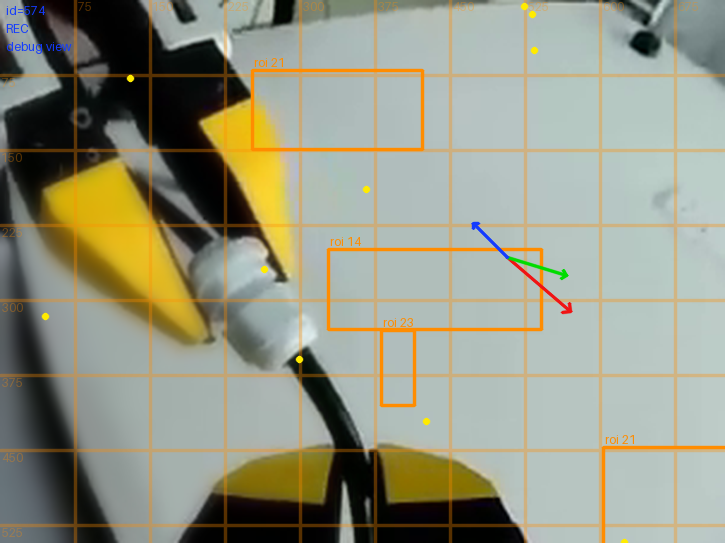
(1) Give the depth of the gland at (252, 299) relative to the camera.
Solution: Relative to the camera, the gland at (252, 299) sits at a depth of 10.8 cm.
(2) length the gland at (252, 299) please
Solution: The true length of the gland at (252, 299), not its pixel size, is 3.3 cm.
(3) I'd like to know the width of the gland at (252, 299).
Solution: To grasp the gland at (252, 299), the gripper must open about 1.9 cm.
